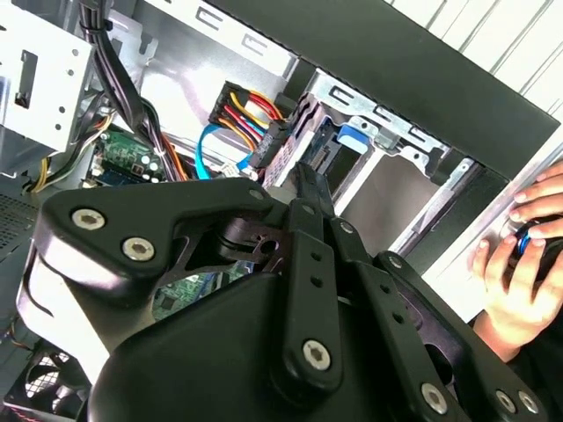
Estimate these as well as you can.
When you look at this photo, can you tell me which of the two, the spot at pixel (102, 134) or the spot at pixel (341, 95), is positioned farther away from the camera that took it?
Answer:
the spot at pixel (102, 134)
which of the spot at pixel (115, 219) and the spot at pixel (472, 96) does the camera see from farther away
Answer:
the spot at pixel (472, 96)
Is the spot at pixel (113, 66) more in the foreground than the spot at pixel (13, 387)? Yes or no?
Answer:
yes
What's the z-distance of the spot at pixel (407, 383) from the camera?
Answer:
around 0.067m
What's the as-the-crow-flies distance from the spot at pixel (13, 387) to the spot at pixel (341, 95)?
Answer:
around 0.385m
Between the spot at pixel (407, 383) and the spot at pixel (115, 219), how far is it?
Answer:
around 0.068m
